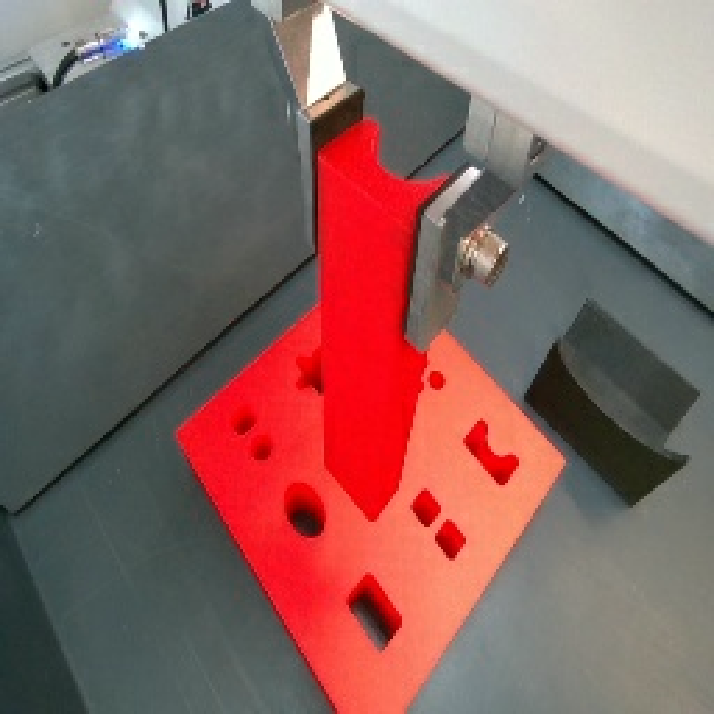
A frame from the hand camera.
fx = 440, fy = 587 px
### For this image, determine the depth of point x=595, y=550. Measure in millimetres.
373 mm, roughly.

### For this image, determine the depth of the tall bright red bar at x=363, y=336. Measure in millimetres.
158 mm, roughly.

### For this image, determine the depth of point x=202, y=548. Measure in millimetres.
359 mm, roughly.

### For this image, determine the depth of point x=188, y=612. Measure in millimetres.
338 mm, roughly.

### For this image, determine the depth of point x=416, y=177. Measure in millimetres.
578 mm, roughly.

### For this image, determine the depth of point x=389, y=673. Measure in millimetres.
283 mm, roughly.

